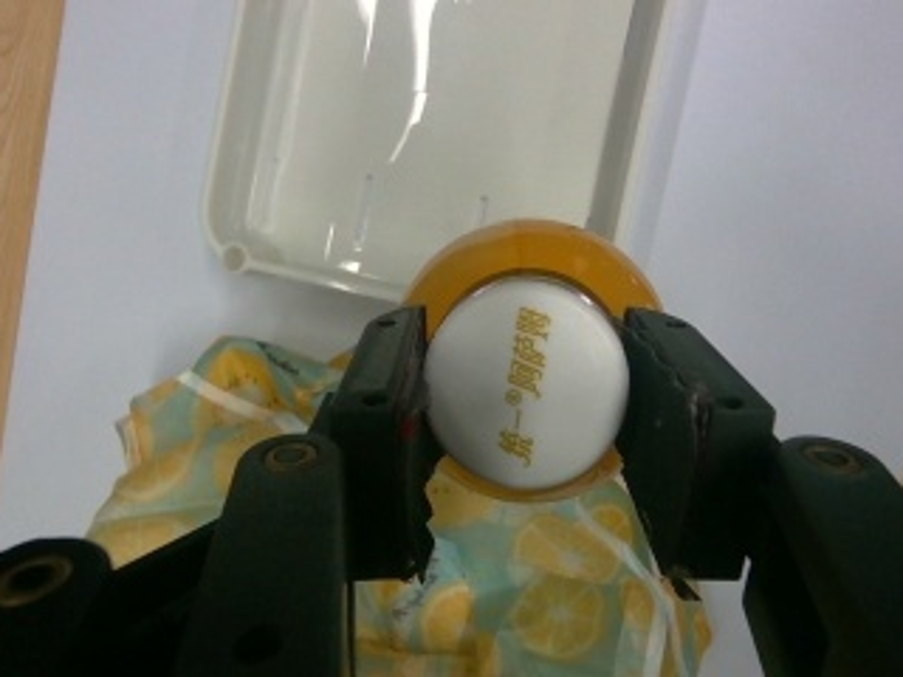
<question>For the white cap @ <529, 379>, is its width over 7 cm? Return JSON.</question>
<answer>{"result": false}</answer>
